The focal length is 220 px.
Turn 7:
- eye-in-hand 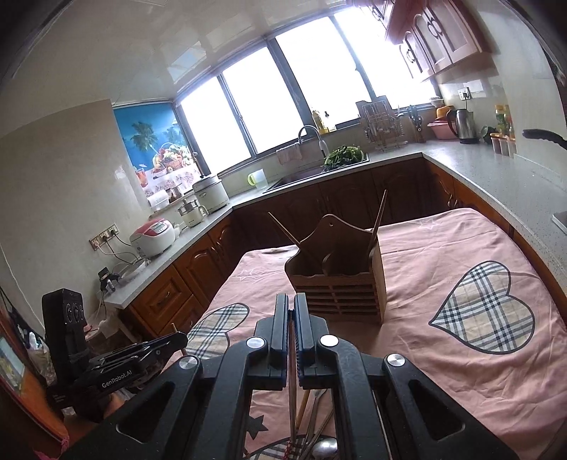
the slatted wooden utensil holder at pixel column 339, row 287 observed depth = 0.33 m
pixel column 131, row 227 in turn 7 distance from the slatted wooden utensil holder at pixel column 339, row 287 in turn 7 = 1.67 m
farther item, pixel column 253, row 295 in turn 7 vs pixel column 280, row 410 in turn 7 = pixel column 253, row 295 in turn 7
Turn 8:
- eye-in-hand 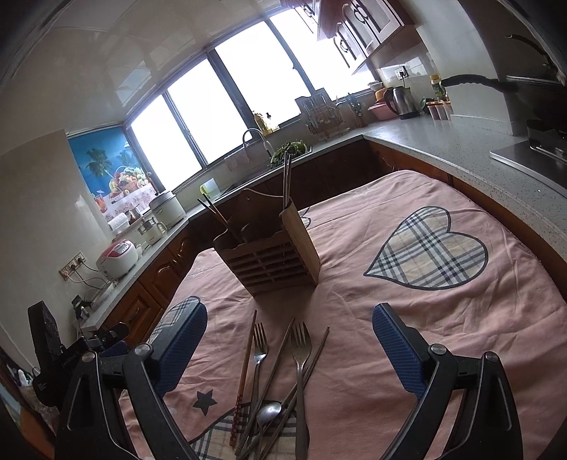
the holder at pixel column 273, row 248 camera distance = 0.34 m
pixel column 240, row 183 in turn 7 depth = 2.18 m
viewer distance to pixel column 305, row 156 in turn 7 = 1.81 m
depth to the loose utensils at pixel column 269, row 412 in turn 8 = 0.20 m
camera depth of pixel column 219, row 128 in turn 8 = 1.92 m
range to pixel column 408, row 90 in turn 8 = 0.97 m
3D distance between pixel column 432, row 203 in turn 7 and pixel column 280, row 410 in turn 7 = 1.34 m
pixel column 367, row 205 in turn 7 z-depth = 1.34 m
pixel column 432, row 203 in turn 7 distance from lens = 1.12 m
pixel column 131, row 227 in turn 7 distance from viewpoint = 1.37 m
